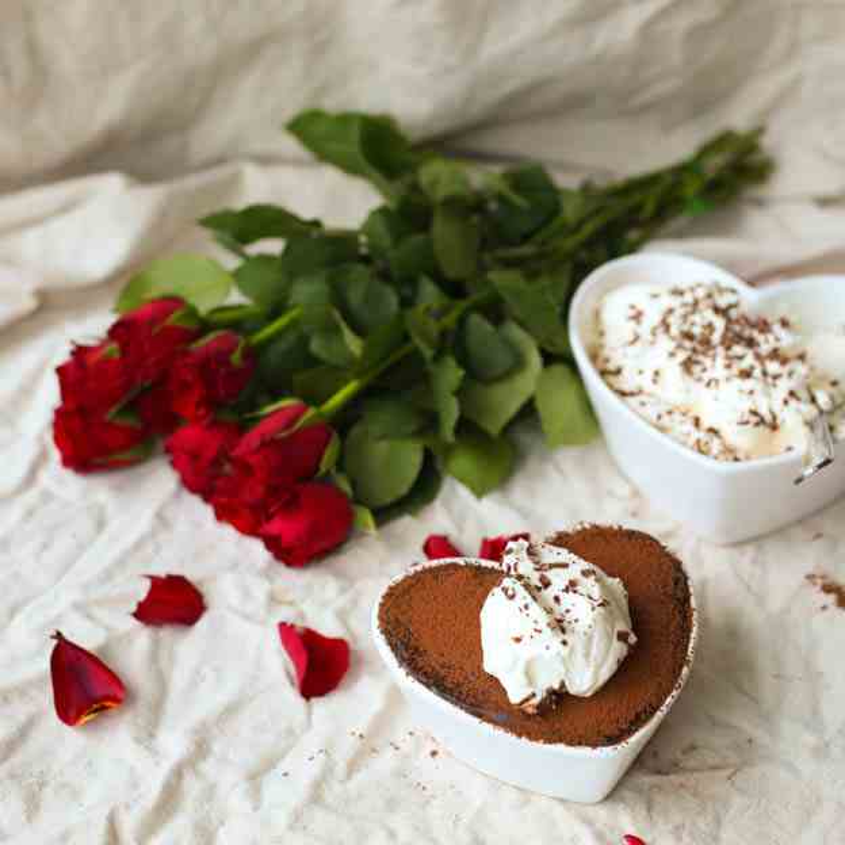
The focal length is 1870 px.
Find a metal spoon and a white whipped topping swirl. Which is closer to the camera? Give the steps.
Metal spoon: at (817, 448), depth ≈ 67.0 cm
White whipped topping swirl: at (553, 624), depth ≈ 60.0 cm
Comparison: 60.0 < 67.0
Closer to the camera: white whipped topping swirl
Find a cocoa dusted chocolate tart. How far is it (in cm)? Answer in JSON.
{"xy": [568, 718], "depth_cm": 60.1}
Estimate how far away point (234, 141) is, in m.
0.872
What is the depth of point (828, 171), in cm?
84.3
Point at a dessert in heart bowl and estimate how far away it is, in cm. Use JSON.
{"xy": [543, 656], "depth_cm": 59.5}
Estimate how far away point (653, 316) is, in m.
0.720
